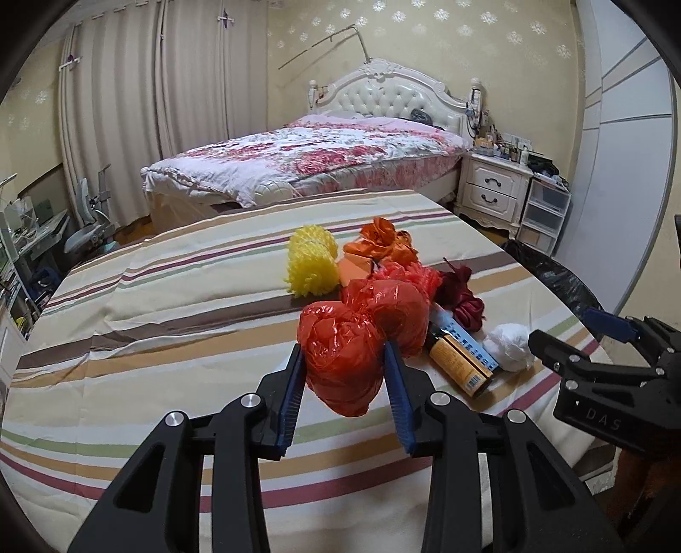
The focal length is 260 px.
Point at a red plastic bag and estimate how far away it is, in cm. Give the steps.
Pixel: (341, 346)
Endpoints: (305, 358), (382, 360)
Apparent size = √((382 − 305)² + (360 − 358)²) = 77 px
Real size ≈ 3.2 cm
Depth = focal length × real size ÷ apparent size = 260 × 3.2 ÷ 77 = 10.8 cm
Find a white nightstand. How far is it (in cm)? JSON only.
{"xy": [493, 185], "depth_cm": 153.7}
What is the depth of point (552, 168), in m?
1.252
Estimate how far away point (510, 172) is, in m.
1.415
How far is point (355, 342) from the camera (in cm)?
10.4
